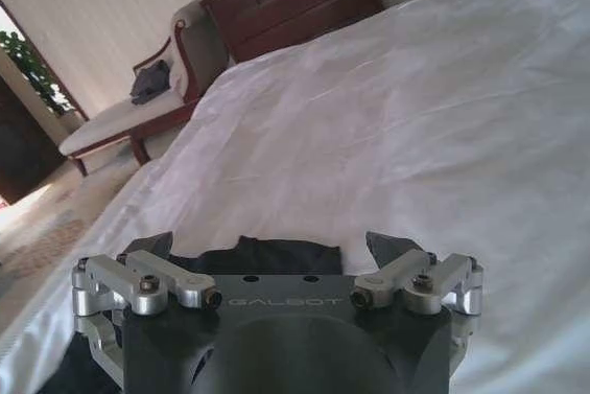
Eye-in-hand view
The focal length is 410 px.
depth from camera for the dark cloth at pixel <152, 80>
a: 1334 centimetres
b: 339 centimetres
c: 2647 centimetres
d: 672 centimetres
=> b
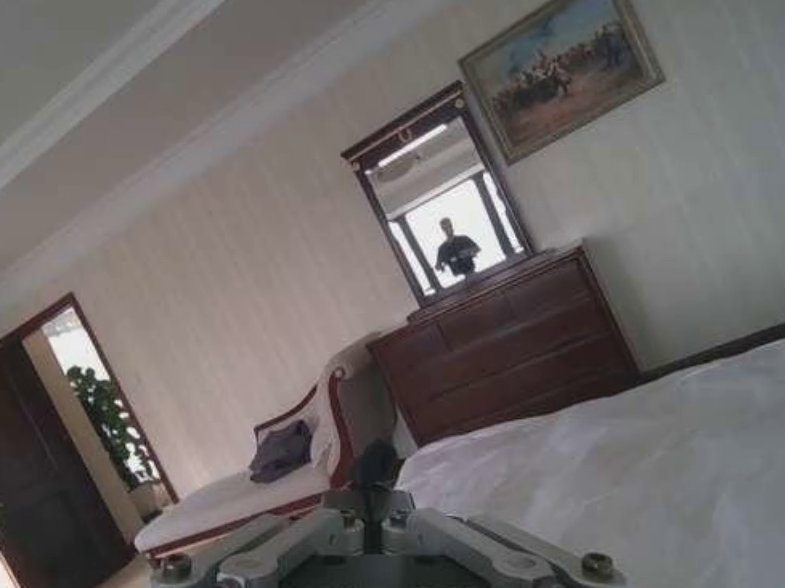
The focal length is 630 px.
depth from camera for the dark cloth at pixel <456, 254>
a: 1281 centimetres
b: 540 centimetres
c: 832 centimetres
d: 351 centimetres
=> d
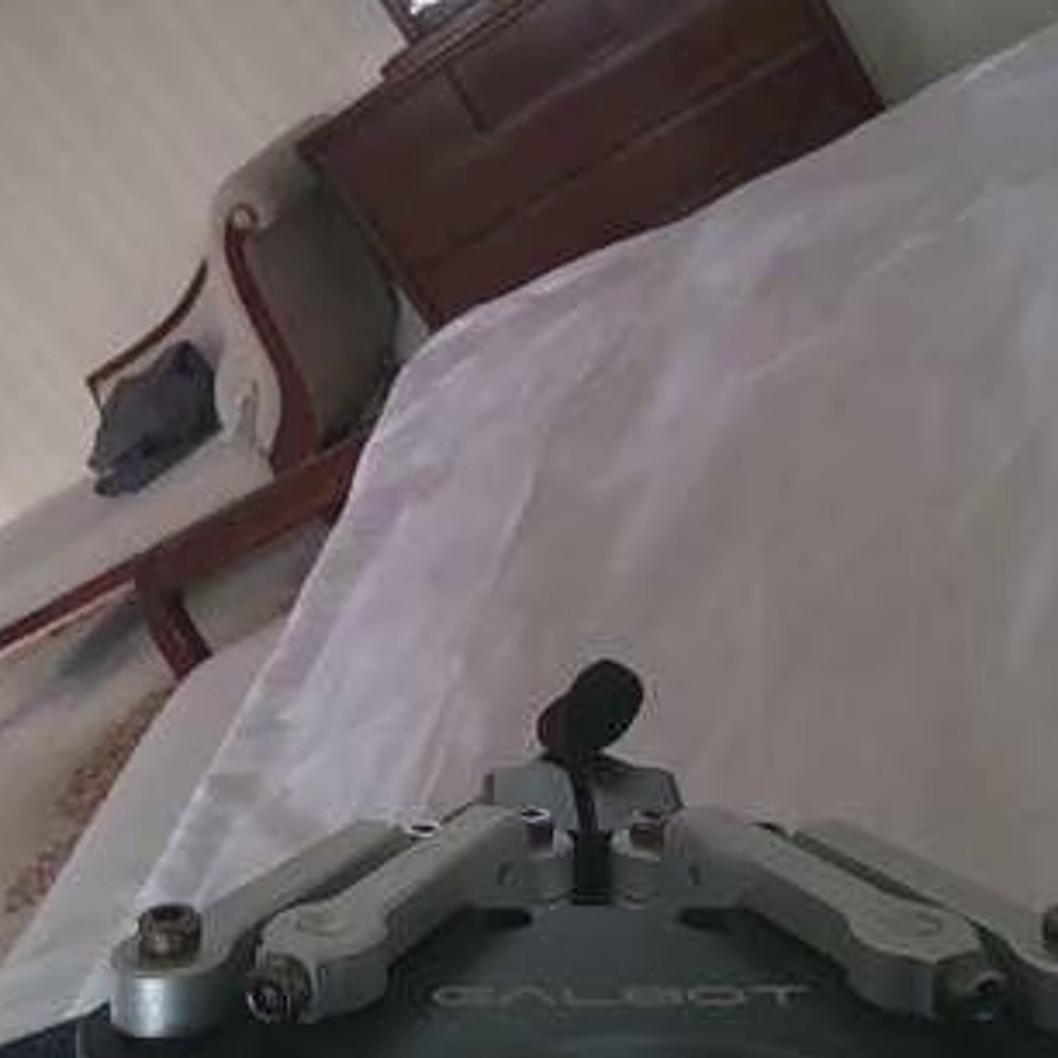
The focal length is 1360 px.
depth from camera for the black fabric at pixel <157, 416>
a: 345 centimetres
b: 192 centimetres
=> a
